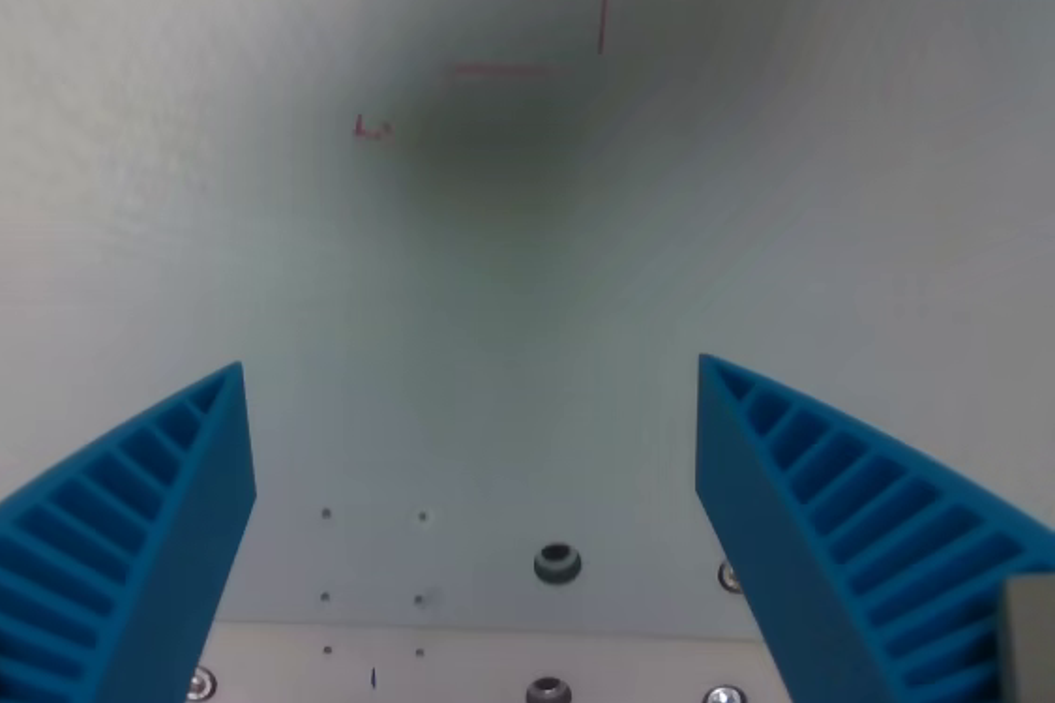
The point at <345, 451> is 0.000 meters above the work surface.
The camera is 0.359 meters above the work surface.
